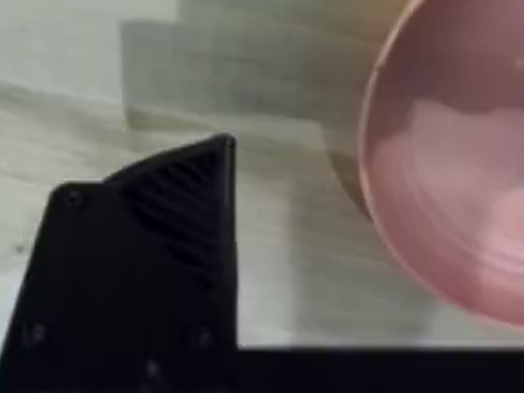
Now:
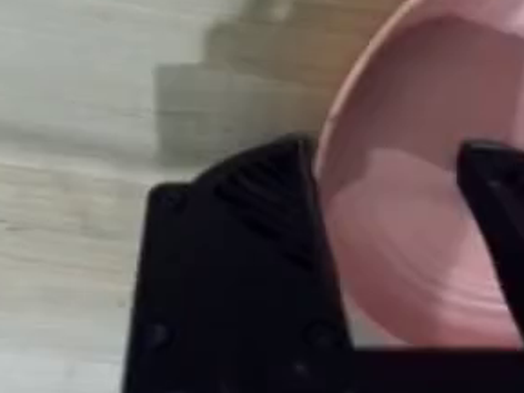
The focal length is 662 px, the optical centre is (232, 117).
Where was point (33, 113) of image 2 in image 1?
[117, 53]
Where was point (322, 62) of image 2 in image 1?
[373, 16]
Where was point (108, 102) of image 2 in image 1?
[182, 45]
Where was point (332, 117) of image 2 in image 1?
[379, 60]
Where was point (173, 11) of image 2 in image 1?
out of view
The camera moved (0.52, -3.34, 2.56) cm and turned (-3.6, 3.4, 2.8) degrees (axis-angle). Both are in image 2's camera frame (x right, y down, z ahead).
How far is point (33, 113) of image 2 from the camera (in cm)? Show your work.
Same point in image 1: (117, 53)
Lens distortion: small
Corrected for the turn = (117, 53) rotated by (3.6, -3.4, -2.8) degrees = (71, 16)
Disparity in y = 16 - 113 = -97 px
Pixels from centre = 16 - 117 = -101 px
Depth = (focal length × move down - pixels from centre × move ahead) / disparity = (662 × (-3.34) - (-101) × 2.56) / (-97) = (-2211.08 - (-258.56)) / (-97) = -1952.52 / (-97) = 20.1 cm
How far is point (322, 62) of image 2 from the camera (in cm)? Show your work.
Same point in image 1: (373, 16)
Lens distortion: small
Corrected for the turn = (373, 16) rotated by (3.6, -3.4, -2.8) degrees = (328, -32)
Disparity in y = -32 - 62 = -94 px
Pixels from centre = -32 - 117 = -149 px
Depth = (focal length × move down - pixels from centre × move ahead) / disparity = (662 × (-3.34) - (-149) × 2.56) / (-94) = (-2211.08 - (-381.44)) / (-94) = -1829.64 / (-94) = 19.5 cm
